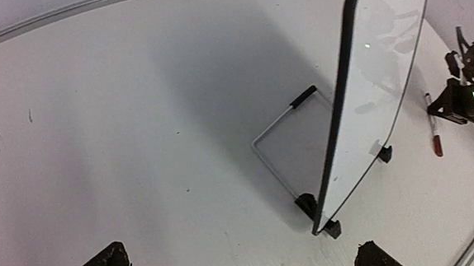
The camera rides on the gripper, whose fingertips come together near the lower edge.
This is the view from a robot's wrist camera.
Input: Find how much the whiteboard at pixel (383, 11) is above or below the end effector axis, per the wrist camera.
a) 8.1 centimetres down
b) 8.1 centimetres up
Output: b
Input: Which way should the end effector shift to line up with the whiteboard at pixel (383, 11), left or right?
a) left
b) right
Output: b
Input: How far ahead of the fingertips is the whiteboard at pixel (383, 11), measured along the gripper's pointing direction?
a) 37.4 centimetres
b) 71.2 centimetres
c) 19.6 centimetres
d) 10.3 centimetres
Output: d
